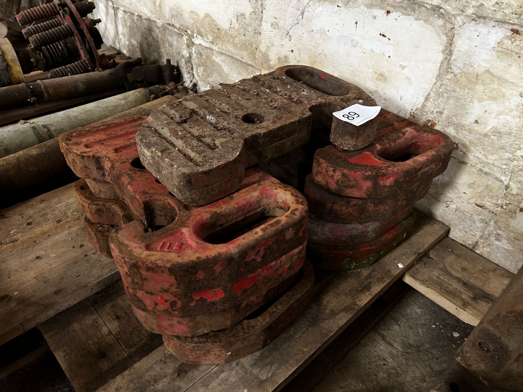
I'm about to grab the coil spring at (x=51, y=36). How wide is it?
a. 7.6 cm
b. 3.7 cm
b
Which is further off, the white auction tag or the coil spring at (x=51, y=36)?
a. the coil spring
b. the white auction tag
a
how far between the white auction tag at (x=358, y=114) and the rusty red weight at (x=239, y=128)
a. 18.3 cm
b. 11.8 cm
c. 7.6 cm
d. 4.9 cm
a
